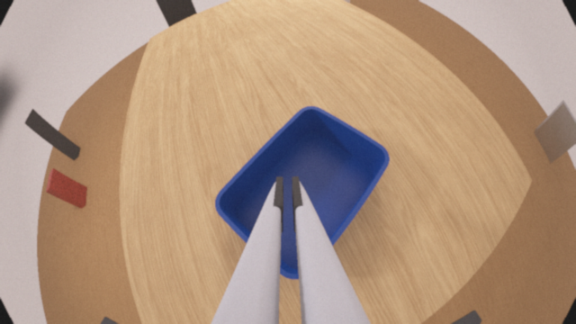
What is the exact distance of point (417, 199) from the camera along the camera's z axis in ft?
0.740

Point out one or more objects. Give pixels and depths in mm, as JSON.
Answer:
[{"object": "bin", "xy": [321, 170], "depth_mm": 258}]

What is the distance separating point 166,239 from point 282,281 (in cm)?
17.7

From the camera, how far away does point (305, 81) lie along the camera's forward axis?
1.124ft

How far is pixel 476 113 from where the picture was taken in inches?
10.77

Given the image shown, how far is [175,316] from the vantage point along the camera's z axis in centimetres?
18.5

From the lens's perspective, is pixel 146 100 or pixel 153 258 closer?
pixel 153 258

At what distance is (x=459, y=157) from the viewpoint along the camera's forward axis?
0.789 ft

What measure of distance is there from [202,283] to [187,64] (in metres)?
0.502

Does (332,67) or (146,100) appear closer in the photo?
(332,67)

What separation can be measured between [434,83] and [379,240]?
34.8cm

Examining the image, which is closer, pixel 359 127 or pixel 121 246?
pixel 359 127

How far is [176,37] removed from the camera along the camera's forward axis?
55.9 centimetres

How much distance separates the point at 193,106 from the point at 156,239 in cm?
25.5

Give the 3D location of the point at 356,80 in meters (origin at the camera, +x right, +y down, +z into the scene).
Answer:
(0.128, -0.152, 0.332)

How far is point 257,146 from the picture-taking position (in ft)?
0.951

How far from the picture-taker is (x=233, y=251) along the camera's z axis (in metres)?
0.225

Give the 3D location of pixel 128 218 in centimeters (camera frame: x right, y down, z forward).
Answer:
(-28.1, 9.9, 25.9)
